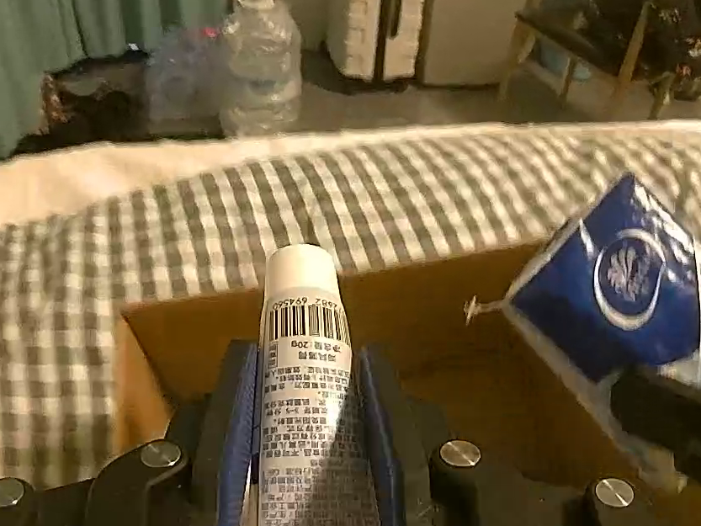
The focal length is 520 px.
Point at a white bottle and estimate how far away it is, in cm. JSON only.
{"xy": [262, 43], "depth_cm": 146.1}
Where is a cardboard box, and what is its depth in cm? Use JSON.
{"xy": [501, 400], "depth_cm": 27.6}
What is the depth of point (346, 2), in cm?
163.0
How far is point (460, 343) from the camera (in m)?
0.27
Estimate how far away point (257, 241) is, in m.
0.34
